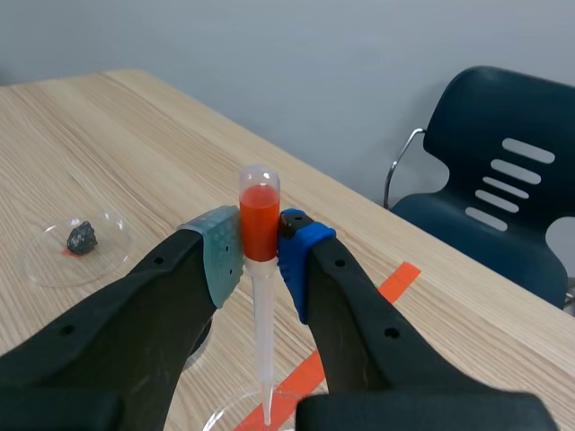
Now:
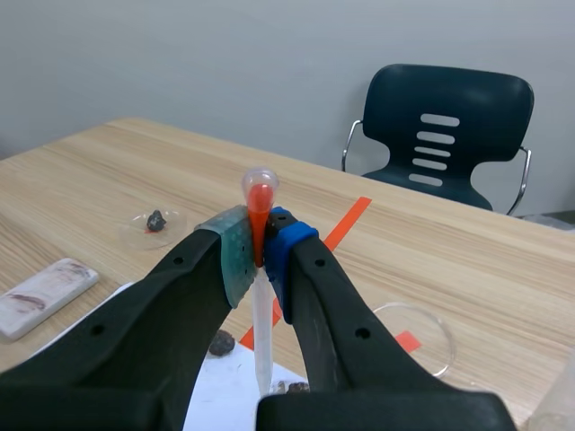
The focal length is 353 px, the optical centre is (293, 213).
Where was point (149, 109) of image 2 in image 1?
[173, 65]
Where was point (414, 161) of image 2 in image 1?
[478, 193]
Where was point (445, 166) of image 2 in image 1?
[516, 209]
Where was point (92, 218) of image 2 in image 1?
[3, 208]
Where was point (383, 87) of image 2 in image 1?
[463, 93]
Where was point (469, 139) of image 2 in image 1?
[560, 184]
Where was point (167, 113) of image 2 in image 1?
[193, 73]
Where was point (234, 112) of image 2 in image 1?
[271, 88]
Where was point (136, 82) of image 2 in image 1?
[162, 28]
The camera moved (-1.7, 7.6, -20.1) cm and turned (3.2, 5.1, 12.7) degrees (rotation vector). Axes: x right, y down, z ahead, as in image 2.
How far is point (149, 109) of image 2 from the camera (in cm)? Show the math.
Match in image 1: (173, 65)
Lens distortion: small
With the camera's turn undone = (173, 65) rotated by (-3.2, -5.1, -12.7) degrees = (111, 116)
Parallax in x = 111 − 149 = -38 px
Pixels from centre = 111 − 293 = -182 px
Depth = (focal length × move right − pixels from centre × move ahead) ÷ parallax = (353 × (-1.7) − (-182) × (-20.1)) ÷ (-38) = (-600.1 − 3658.2) ÷ (-38) = -4258.3 ÷ (-38) = 112.1 cm
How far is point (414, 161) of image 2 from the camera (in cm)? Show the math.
Match in image 1: (478, 193)
Lens distortion: small
With the camera's turn undone = (478, 193) rotated by (-3.2, -5.1, -12.7) degrees = (433, 178)
Parallax in x = 433 − 414 = 19 px
Pixels from centre = 433 − 293 = 140 px
Depth = (focal length × move right − pixels from centre × move ahead) ÷ parallax = (353 × (-1.7) − 140 × (-20.1)) ÷ 19 = (-600.1 − (-2814)) ÷ 19 = 2213.9 ÷ 19 = 116.5 cm
